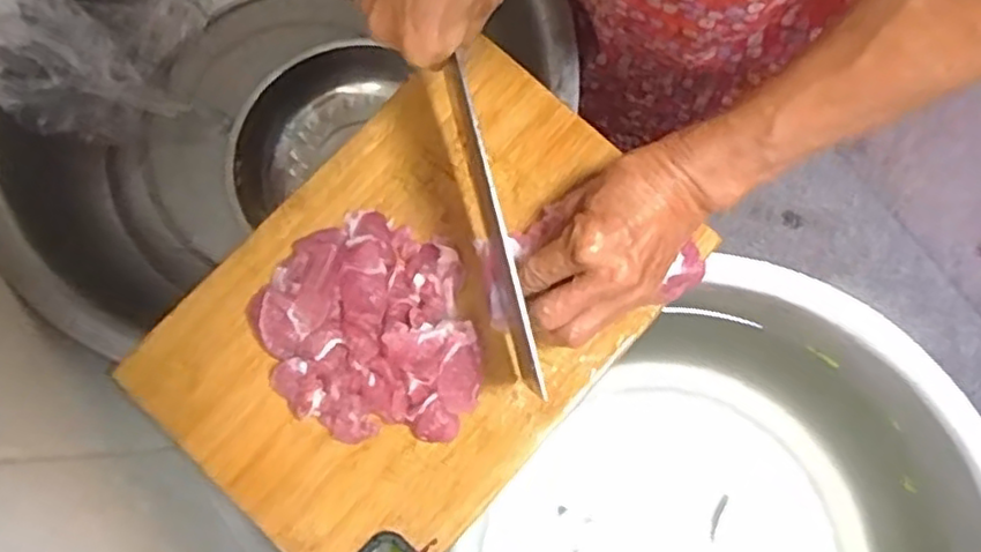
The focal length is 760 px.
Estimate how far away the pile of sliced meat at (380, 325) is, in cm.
46.5
